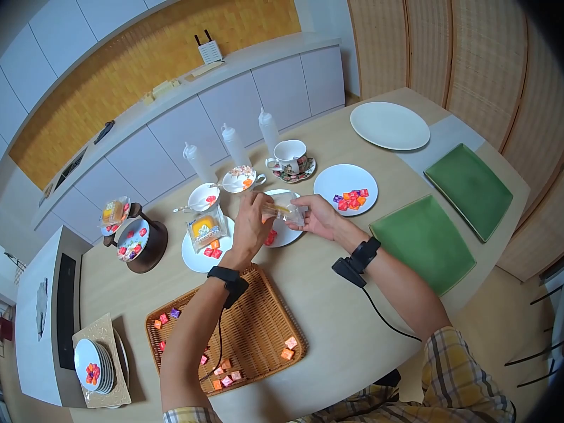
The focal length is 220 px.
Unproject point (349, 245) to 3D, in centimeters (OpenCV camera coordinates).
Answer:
(12.1, 6.0, 37.3)

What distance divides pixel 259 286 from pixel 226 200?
1.018ft

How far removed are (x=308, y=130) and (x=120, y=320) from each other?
3.178 feet

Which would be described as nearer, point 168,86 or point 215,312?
point 215,312

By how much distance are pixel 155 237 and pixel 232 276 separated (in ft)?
1.365

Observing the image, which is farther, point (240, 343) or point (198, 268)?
point (198, 268)

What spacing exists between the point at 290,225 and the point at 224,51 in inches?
81.58

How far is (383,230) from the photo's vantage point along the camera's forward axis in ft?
1.487

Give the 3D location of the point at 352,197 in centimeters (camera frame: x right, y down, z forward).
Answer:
(18.4, -3.6, 54.3)

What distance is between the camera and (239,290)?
1.339ft

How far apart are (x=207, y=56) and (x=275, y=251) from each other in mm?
1927

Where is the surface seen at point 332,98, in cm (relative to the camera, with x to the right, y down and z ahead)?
(50.3, -108.0, 185.3)

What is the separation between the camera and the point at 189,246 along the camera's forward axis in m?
0.554

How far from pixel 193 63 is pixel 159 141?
0.946 m

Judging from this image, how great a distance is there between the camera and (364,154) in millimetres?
646

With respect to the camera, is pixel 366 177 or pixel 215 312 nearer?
pixel 215 312

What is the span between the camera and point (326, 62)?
1.588m

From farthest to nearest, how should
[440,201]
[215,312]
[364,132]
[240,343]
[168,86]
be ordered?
[168,86] > [364,132] > [440,201] > [240,343] > [215,312]

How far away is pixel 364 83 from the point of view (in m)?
1.676

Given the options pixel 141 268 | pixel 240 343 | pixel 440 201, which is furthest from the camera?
pixel 141 268

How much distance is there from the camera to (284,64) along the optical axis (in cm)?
150.3

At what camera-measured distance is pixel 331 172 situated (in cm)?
59.0

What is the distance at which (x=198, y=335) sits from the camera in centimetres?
27.8
